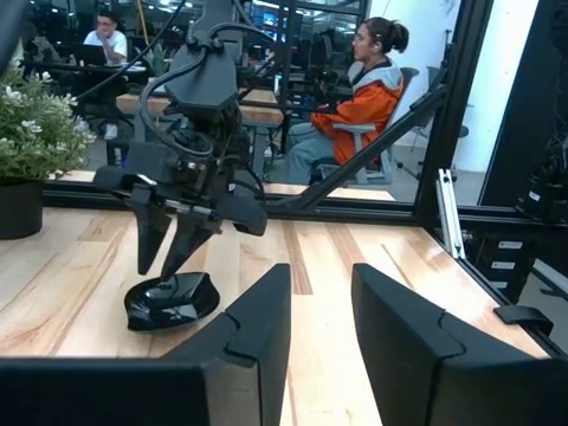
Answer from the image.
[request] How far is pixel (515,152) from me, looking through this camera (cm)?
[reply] Close to 234.8 centimeters.
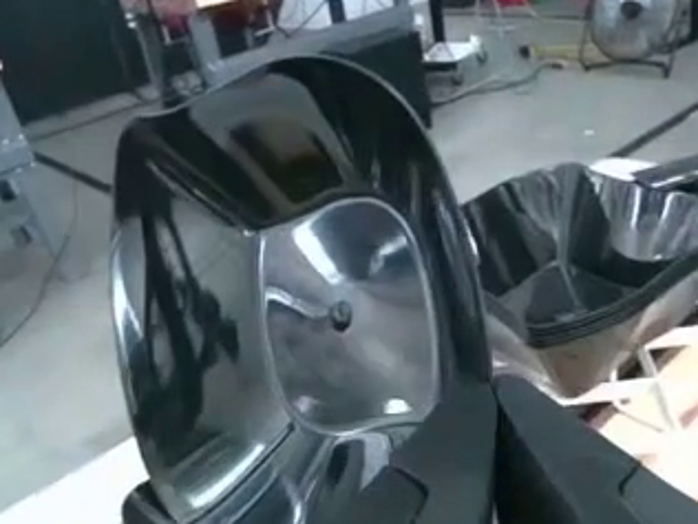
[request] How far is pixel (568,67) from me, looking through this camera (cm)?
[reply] Close to 400.0 centimeters.
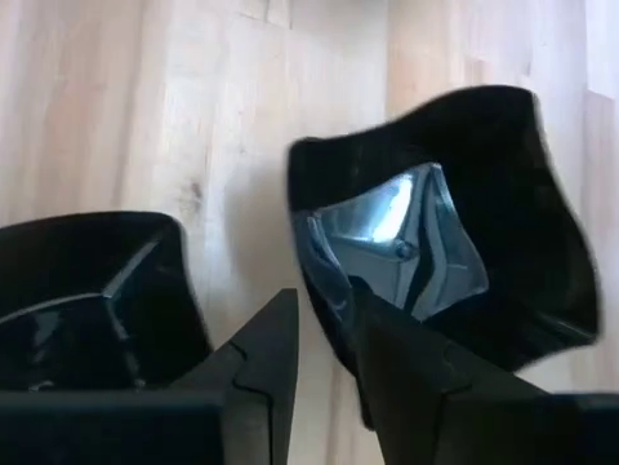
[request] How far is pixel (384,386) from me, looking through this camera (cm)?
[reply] Close to 8.3 centimeters.
